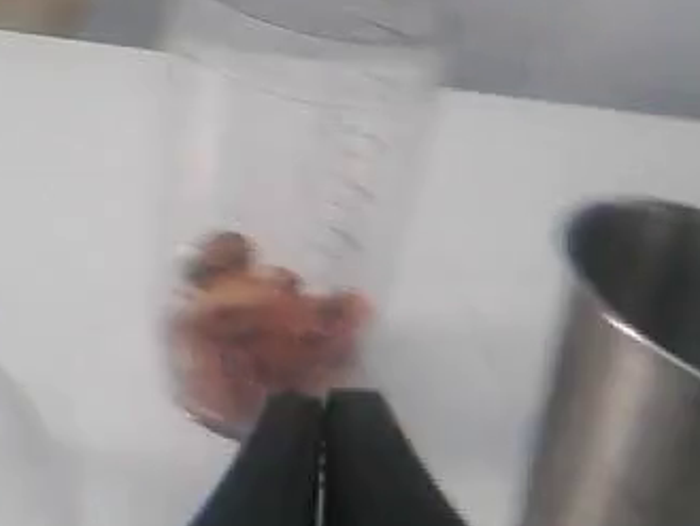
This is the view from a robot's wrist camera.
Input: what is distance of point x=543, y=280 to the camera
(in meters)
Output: 0.530 m
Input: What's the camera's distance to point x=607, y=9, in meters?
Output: 0.792 m
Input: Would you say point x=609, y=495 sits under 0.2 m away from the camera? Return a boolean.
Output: false
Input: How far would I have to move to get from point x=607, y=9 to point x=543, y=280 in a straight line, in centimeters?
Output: 34.5 cm
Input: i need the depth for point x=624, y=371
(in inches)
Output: 10.3 in
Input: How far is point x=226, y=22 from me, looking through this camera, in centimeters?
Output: 30.8 cm
